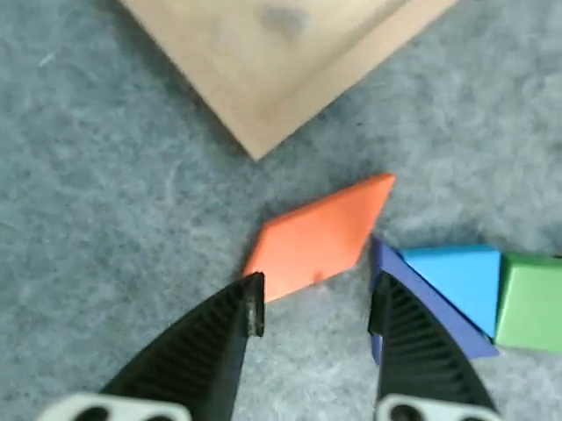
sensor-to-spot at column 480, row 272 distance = 5.5 inches
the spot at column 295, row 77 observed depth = 5.1 inches
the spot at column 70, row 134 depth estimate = 5.1 inches
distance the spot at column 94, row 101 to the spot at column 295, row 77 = 2.6 inches
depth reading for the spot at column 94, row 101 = 5.1 inches
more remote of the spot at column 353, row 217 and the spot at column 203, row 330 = The spot at column 353, row 217
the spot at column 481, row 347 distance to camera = 5.8 inches
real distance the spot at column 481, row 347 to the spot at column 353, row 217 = 2.8 inches
